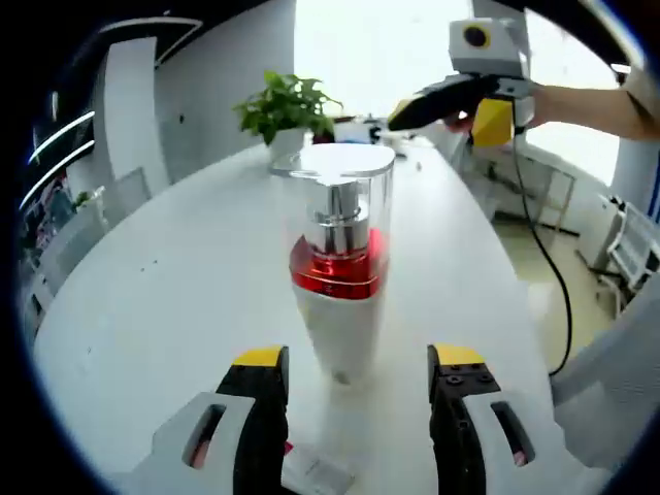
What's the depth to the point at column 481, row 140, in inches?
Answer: 4.3 inches
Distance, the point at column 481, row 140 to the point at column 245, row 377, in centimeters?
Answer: 18.2 centimeters
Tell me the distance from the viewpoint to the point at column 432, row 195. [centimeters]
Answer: 45.8 centimeters
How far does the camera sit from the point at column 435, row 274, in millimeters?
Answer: 259 millimeters
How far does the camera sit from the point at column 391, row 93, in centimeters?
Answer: 158.2 centimeters
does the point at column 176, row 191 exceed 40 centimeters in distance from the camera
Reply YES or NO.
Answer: YES
